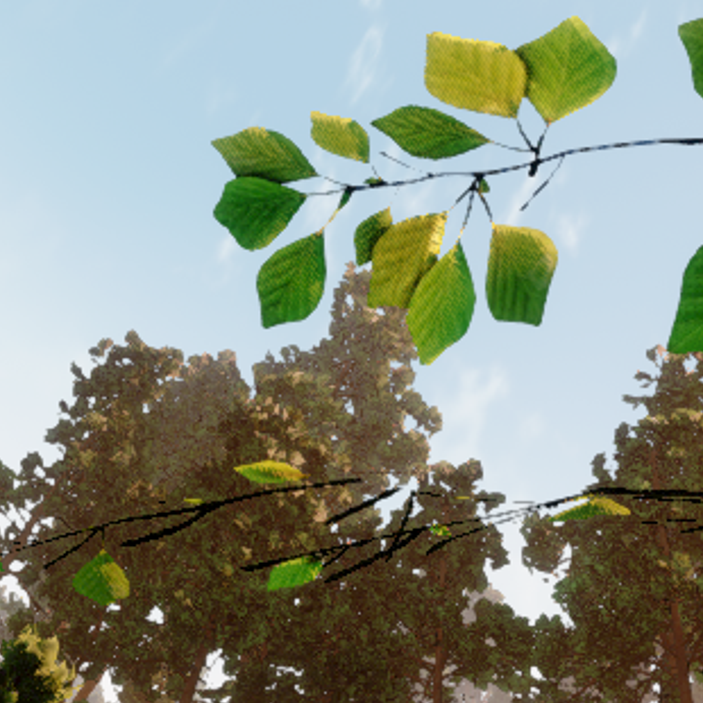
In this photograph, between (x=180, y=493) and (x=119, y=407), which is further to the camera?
(x=119, y=407)

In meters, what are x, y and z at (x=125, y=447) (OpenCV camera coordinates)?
(-13.81, 5.89, 42.59)

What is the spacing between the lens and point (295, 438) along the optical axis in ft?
134

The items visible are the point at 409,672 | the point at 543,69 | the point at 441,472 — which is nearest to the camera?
the point at 543,69

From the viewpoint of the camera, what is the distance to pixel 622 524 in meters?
36.2

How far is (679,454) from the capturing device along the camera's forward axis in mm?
37816

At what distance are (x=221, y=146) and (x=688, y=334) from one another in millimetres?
1070

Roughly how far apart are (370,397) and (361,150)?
61922 mm

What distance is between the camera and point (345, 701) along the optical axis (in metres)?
30.6

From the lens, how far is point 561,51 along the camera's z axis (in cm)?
150

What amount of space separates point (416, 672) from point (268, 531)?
1018 centimetres

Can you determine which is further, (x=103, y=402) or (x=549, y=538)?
(x=103, y=402)

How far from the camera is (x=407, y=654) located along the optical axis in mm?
33582

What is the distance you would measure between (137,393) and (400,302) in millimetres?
50361

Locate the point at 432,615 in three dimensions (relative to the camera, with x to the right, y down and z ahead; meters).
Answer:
(3.70, 12.41, 33.53)

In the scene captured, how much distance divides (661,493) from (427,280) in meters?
1.53

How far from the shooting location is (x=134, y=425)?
45665mm

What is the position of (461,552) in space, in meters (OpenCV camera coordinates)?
(5.66, 10.80, 38.95)

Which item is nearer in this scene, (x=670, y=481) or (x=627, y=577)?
(x=627, y=577)

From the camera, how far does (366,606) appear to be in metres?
34.7

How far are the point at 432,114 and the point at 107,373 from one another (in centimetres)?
4934

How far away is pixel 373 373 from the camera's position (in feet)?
218

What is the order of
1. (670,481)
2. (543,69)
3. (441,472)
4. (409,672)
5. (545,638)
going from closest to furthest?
(543,69) < (545,638) < (409,672) < (670,481) < (441,472)
